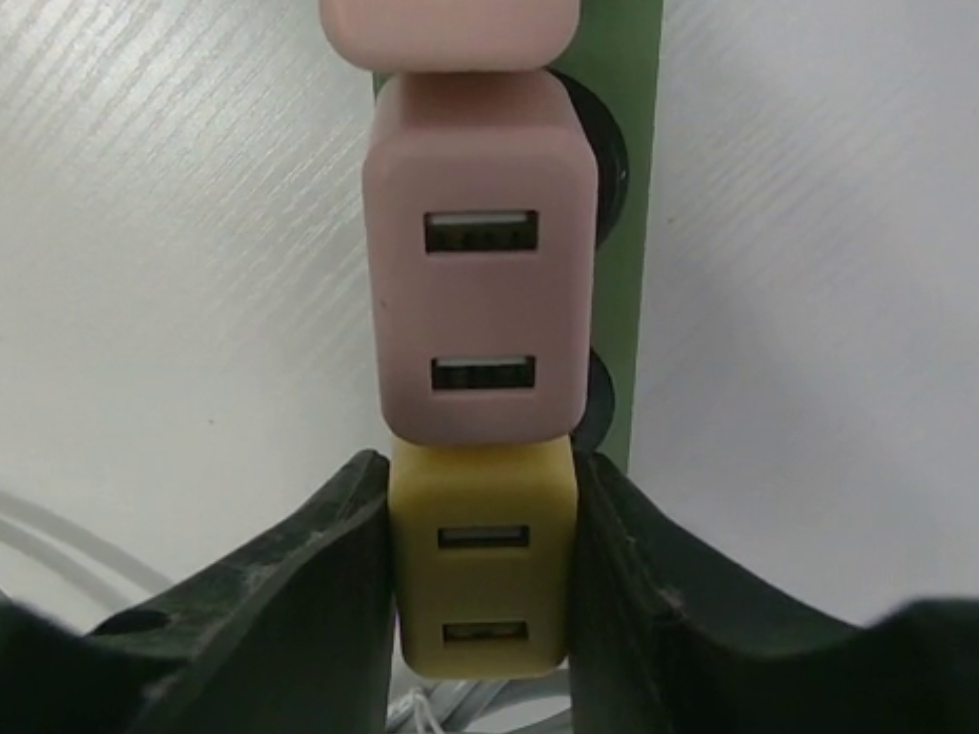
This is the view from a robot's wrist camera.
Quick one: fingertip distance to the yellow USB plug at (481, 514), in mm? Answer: 42 millimetres
